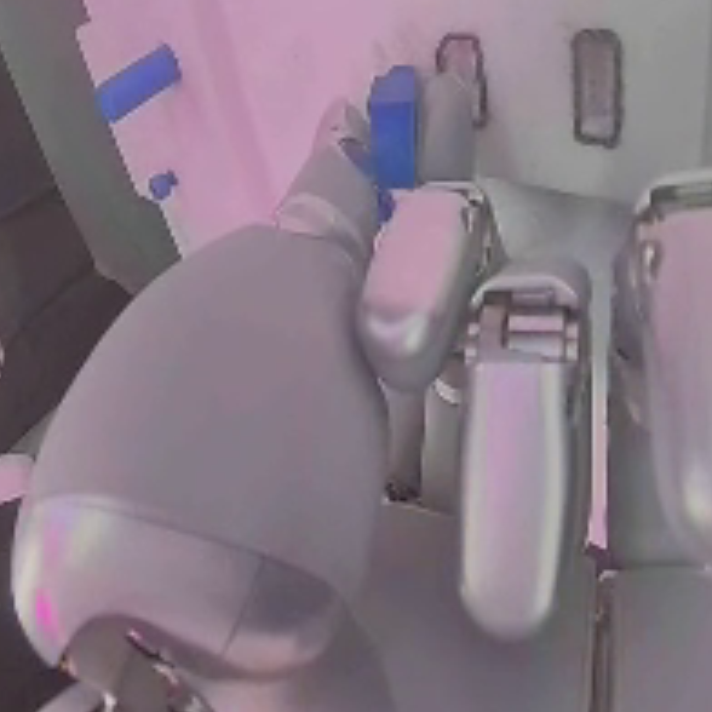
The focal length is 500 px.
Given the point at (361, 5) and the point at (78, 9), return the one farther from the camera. It's the point at (78, 9).
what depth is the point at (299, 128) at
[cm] 18.6 centimeters or so.
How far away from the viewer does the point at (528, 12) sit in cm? 10.0 centimeters.
